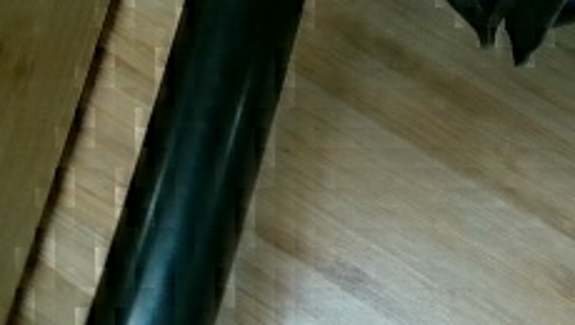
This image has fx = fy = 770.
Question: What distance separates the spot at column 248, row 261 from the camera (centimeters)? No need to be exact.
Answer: 21 centimeters

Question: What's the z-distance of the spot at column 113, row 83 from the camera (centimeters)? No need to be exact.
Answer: 22 centimeters

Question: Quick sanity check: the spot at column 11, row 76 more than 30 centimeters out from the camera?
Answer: No

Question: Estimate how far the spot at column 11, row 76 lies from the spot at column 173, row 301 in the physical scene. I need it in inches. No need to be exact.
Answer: 3 inches

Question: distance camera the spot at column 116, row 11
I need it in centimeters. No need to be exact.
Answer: 22 centimeters

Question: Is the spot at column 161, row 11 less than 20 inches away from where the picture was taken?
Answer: Yes

